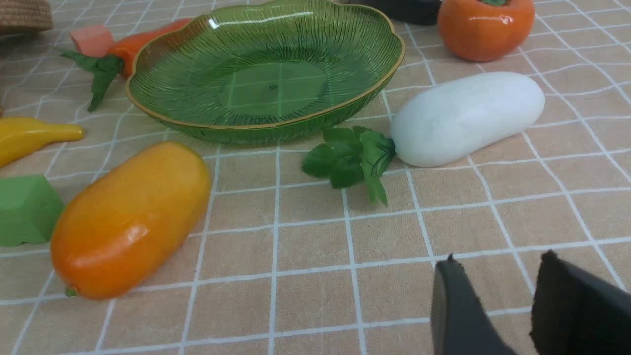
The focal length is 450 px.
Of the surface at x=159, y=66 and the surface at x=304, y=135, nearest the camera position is the surface at x=304, y=135.
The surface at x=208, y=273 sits 27.4 centimetres from the camera.
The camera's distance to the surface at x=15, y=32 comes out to 50.1 centimetres.
